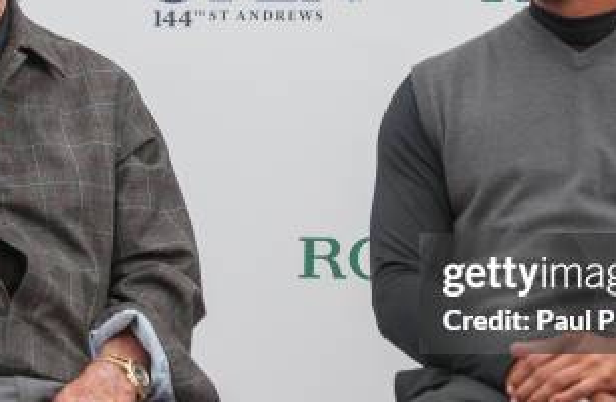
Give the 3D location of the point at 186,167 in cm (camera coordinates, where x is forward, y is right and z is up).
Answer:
(422, -31, 8)

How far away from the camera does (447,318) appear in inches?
117

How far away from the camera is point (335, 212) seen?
421cm

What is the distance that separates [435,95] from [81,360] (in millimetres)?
813

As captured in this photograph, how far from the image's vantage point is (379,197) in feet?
10.2

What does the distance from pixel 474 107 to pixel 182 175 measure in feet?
4.34

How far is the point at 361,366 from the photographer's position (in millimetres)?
4180

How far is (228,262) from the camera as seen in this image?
4204 mm

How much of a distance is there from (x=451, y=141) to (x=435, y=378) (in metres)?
0.43

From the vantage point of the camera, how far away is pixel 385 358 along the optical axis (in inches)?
164

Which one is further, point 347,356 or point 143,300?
point 347,356

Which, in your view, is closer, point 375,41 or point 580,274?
point 580,274

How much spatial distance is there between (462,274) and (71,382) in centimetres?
72

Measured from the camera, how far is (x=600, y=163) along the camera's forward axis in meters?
2.98

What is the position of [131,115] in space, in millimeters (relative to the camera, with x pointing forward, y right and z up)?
(3151, -334, 162)

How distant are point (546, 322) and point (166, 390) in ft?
2.23

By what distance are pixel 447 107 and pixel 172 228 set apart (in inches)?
22.0

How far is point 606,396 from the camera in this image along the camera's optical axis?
279 centimetres

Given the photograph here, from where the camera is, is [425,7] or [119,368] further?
[425,7]

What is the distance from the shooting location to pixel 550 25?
317cm

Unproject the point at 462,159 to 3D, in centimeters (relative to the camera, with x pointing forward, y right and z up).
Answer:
(302, 28, 8)
